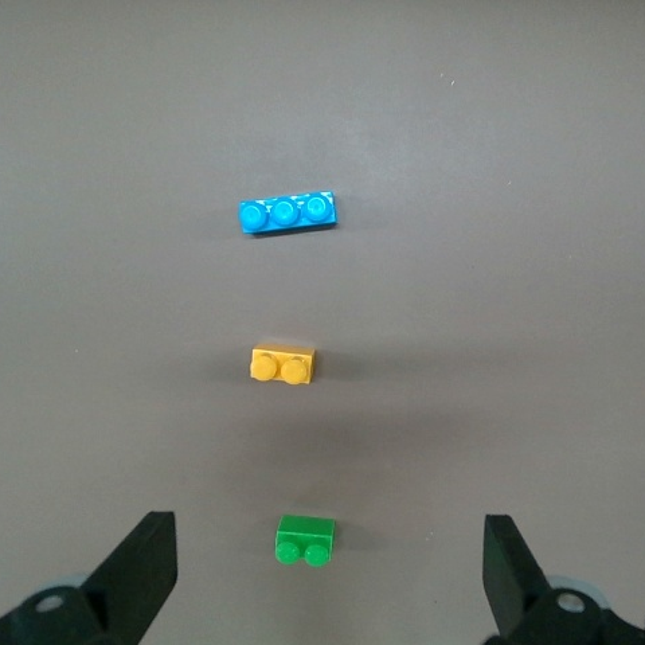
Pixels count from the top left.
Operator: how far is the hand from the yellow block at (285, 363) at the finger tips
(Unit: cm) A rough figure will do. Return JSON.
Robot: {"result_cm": 38}
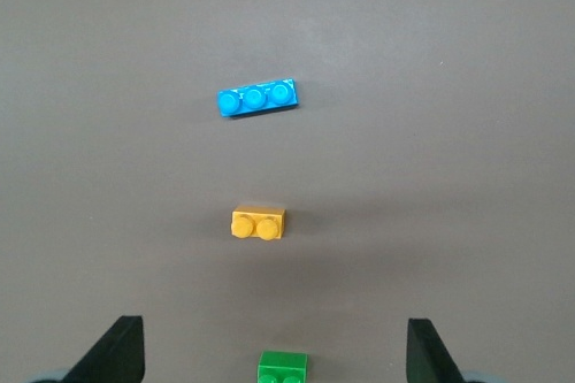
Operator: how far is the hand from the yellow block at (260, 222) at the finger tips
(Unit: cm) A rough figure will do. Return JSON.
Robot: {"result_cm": 39}
